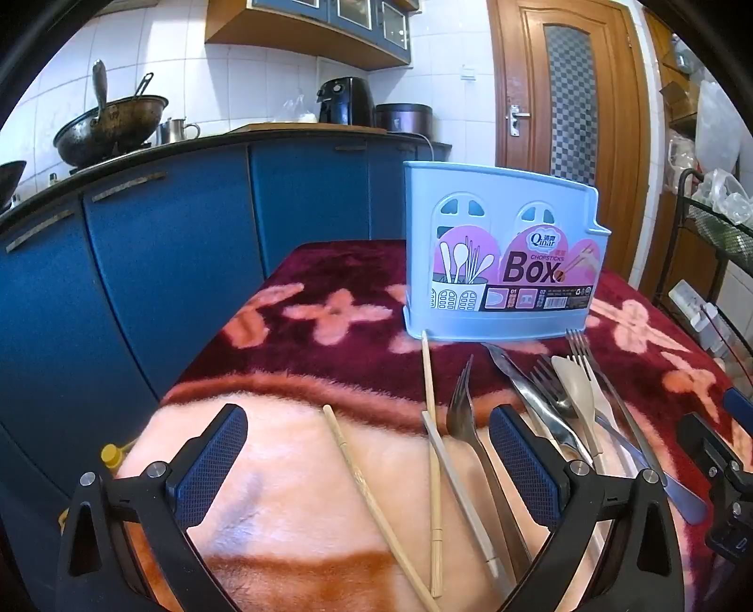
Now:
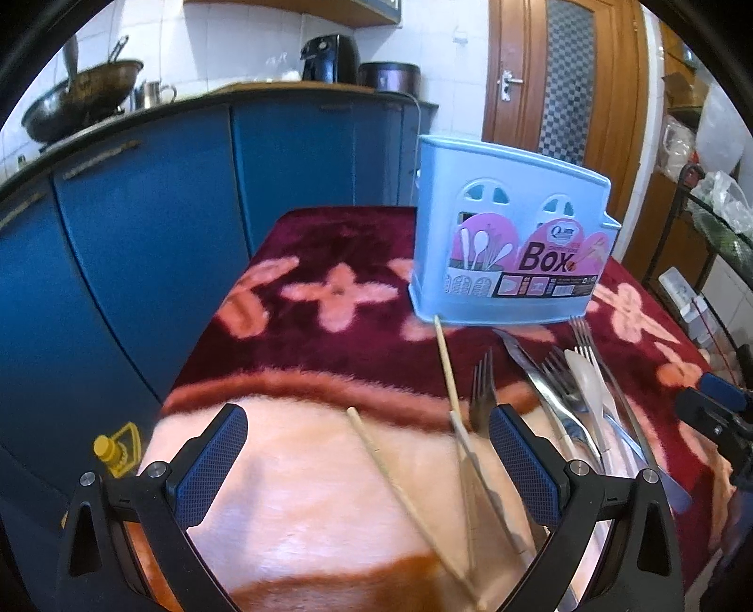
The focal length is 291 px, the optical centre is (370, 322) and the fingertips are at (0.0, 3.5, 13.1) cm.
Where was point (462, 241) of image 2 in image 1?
[443, 255]
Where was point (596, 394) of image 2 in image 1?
[587, 400]
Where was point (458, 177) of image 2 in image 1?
[433, 194]
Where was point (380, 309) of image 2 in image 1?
[373, 327]
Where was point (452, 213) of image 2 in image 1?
[431, 229]
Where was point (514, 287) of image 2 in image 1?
[501, 300]
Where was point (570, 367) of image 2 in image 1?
[558, 374]
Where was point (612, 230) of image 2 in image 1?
[601, 237]
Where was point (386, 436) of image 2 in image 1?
[358, 433]
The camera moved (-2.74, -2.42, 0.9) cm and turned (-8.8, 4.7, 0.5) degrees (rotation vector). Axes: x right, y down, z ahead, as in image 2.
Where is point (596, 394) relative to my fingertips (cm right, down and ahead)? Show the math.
In image 1: (587, 400)
Lens distortion: too large to triangulate
Depth ≈ 14.2 cm
Right of the camera ≈ 14.5 cm
Down from the camera ≈ 4.7 cm
From the fingertips = (right, down, depth) − fingertips = (14.5, 4.7, 14.2) − (0.0, 3.5, 13.1) = (14.5, 1.2, 1.1) cm
Between the fingers? no
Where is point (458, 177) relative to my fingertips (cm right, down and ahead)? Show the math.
In image 1: (433, 194)
Lens distortion: too large to triangulate
Depth ≈ 16.1 cm
Right of the camera ≈ 5.5 cm
Down from the camera ≈ -9.1 cm
From the fingertips = (right, down, depth) − fingertips = (5.5, -9.1, 16.1) − (0.0, 3.5, 13.1) = (5.5, -12.6, 3.0) cm
Between the fingers? no
